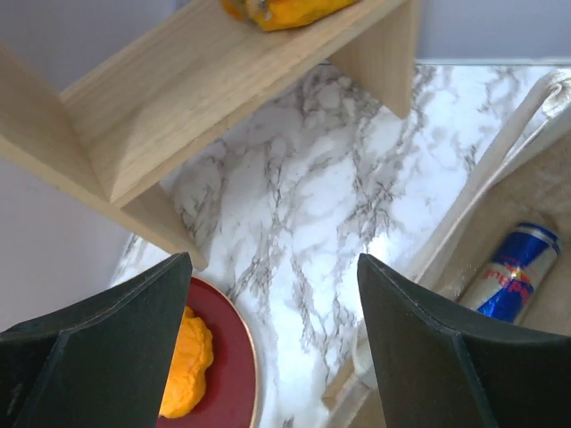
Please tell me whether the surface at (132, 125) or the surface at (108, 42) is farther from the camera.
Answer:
surface at (108, 42)
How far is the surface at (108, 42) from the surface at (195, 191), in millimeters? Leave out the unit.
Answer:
244
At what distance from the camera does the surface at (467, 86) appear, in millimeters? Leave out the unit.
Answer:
539
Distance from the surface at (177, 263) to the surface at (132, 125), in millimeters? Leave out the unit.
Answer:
286
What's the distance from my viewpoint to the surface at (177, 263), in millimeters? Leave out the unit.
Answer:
135
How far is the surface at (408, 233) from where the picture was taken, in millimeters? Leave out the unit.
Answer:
469
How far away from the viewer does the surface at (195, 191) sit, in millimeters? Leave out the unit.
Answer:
584
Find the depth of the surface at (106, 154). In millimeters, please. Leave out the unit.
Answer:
357
